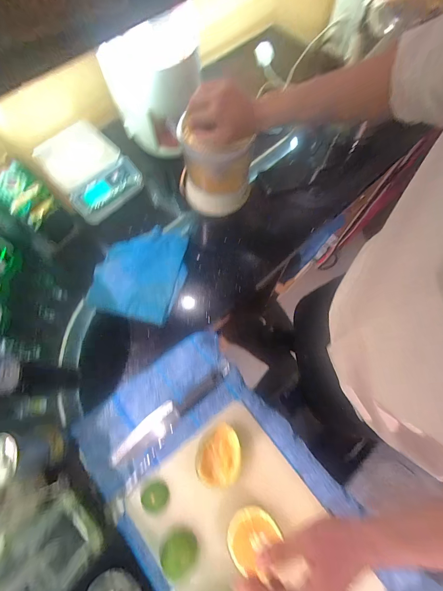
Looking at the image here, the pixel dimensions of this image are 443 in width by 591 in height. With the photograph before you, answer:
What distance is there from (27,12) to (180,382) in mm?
545

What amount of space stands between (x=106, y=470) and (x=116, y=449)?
1.27 inches

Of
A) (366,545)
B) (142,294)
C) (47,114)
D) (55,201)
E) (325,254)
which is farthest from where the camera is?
(325,254)

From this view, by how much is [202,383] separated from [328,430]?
2.727 ft

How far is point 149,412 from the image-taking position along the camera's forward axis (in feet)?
1.627

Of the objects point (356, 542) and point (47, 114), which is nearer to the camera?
point (356, 542)

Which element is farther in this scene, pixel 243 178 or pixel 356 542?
pixel 243 178

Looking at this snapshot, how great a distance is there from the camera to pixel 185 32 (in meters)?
0.485

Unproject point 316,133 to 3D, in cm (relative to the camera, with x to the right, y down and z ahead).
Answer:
(23.9, -40.7, 68.3)

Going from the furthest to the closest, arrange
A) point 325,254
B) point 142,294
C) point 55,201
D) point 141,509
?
point 325,254 > point 55,201 > point 142,294 > point 141,509

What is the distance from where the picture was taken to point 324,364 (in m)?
1.284

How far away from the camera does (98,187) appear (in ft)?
2.087

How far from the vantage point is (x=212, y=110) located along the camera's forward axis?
0.444m

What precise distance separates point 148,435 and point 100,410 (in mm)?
105

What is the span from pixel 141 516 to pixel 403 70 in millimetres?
713

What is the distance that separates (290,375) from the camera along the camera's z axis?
1.289m

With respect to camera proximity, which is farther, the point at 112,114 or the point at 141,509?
the point at 112,114

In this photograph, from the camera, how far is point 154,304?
56.3cm

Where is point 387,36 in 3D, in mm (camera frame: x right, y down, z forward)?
(315, -492, 516)

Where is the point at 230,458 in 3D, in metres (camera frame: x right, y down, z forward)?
(0.015, 0.264, 0.438)

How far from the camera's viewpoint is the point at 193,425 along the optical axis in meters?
0.487

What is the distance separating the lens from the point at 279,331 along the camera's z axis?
1.338 metres

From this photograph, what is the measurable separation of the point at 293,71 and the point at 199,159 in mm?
462
